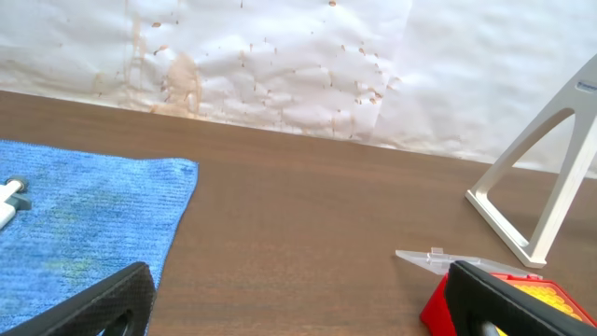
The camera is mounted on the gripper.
Should the end effector go left or right so it's aligned with the cloth at (98, 225)?
A: left B: right
Answer:
A
